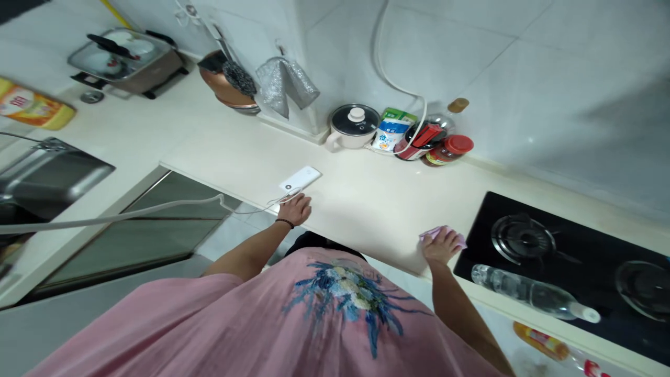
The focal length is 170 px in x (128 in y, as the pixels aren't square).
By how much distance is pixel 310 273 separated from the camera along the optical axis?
22.6cm

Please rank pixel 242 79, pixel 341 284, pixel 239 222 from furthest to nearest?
pixel 239 222 > pixel 242 79 > pixel 341 284

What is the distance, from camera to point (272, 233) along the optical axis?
1.418 ft

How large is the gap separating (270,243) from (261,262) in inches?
2.55

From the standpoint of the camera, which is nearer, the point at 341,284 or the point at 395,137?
the point at 341,284

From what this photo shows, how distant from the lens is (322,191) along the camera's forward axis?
0.63 meters

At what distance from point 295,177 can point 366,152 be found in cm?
30.9

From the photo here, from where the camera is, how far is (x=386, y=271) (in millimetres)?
1378

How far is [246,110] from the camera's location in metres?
0.70

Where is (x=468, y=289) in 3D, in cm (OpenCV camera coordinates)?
(41.7, 42.1, 52.1)

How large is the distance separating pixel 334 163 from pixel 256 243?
17.46 inches

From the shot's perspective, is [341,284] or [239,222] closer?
[341,284]

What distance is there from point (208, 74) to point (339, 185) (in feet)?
2.07

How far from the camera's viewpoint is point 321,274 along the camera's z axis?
8.74 inches

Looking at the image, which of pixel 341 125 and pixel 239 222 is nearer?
pixel 341 125

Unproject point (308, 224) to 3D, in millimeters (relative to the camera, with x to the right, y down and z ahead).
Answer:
(-92, 170, 580)

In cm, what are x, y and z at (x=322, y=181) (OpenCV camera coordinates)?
(-4.9, -3.1, 63.9)

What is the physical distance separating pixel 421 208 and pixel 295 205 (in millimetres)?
475

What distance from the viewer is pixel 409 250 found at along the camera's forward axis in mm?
570

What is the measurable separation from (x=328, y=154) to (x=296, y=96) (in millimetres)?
276

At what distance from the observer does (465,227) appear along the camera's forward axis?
2.012ft

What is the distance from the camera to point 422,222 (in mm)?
617

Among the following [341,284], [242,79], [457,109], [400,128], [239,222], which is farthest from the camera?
[239,222]
